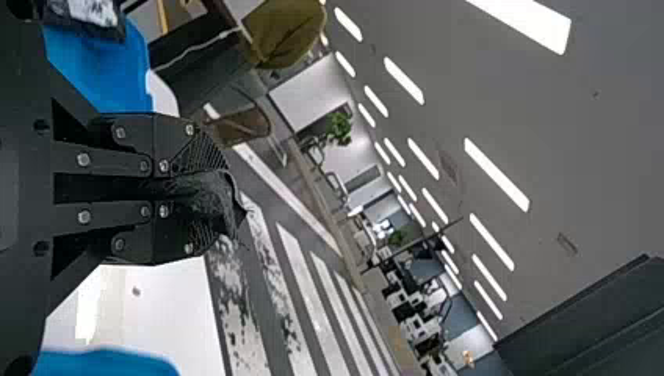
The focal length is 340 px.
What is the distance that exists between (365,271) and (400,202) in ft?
6.581

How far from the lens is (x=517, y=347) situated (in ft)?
4.233

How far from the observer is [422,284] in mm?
9399

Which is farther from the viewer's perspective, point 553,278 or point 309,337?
point 553,278

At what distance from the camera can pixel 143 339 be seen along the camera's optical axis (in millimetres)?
360

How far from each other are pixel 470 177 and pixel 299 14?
4425 millimetres

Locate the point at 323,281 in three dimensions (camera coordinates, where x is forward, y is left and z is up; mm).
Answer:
(4397, 181, -1227)

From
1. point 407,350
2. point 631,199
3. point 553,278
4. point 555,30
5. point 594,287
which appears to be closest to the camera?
point 594,287

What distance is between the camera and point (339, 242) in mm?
7297

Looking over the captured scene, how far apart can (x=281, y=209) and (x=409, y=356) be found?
4398mm

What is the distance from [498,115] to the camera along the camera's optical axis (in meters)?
3.607

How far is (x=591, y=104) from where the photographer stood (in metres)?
2.369

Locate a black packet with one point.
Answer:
[207,196]

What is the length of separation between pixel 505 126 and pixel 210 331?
3.803 metres

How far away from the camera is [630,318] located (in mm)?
1175

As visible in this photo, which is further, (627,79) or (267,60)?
(627,79)

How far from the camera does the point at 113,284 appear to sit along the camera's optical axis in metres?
0.366

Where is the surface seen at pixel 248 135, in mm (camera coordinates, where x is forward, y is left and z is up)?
(2146, 562, 321)
